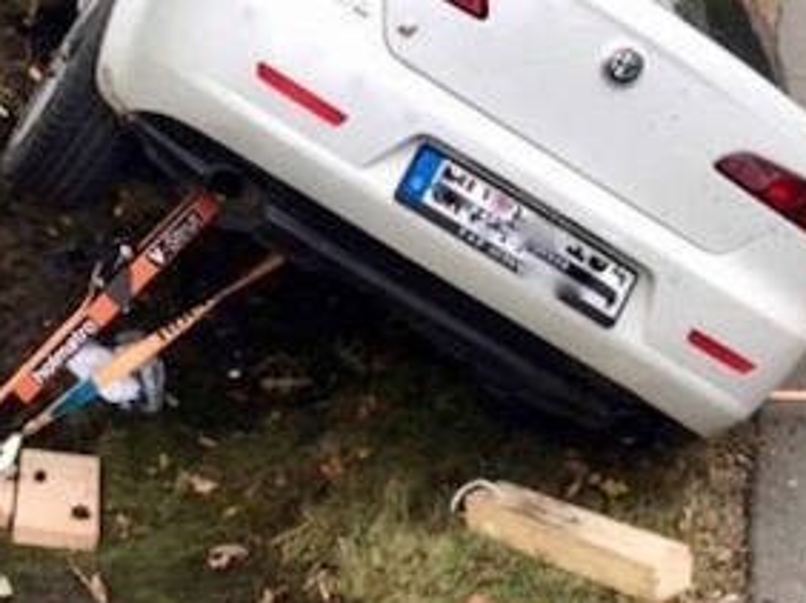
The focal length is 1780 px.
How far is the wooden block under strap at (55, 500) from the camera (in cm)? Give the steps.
Opposite edges: (55, 451), (56, 550)
Physical size ~ 25.8 cm
Apparent size = sqrt((56 - 55)**2 + (550 - 451)**2) = 99 px
Depth = focal length * physical size / apparent size = 1780 * 25.8 / 99 = 463.9 cm
